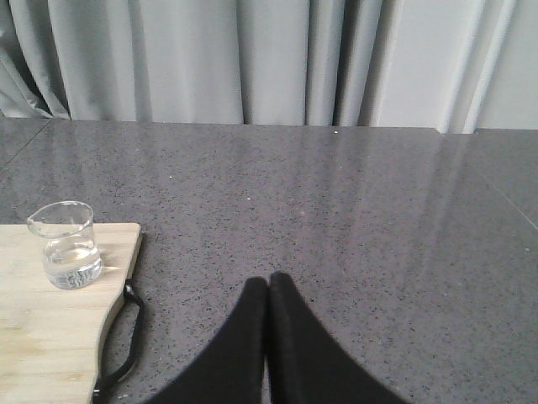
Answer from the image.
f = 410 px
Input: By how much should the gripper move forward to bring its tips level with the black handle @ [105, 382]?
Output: Moving straight along its axis, the tool tip reaches the level of the black handle @ [105, 382] after 12.6 cm.
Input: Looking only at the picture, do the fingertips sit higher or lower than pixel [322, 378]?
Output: In the picture, the fingertips appear higher than pixel [322, 378].
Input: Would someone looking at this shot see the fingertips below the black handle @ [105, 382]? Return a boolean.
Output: False.
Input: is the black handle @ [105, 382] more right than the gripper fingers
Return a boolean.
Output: False
